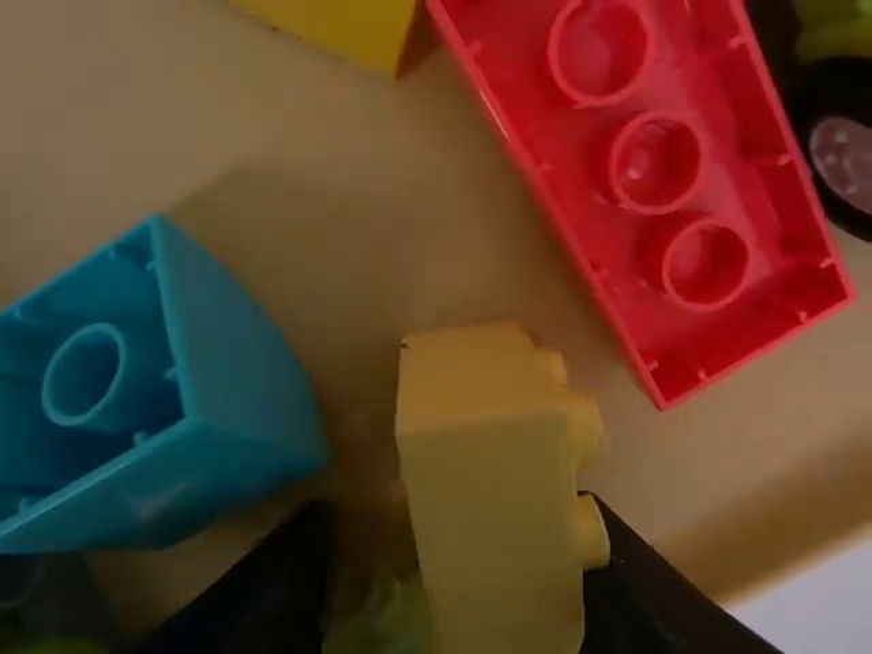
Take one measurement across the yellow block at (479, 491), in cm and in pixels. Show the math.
Real size ≈ 2.0 cm
Edges: (408, 495), (575, 486)
Size in pixels = sqrt((575 - 408)^2 + (495 - 486)^2) = 167 px
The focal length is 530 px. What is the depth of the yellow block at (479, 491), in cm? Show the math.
Depth = focal length * real size / size in pixels = 530 * 2.0 / 167 = 6.3 cm
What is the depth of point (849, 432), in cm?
9.3
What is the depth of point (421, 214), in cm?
8.1
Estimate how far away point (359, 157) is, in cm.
7.8
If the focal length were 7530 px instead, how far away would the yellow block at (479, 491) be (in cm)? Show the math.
Depth = focal length * real size / size in pixels = 7530 * 2.0 / 167 = 90.2 cm
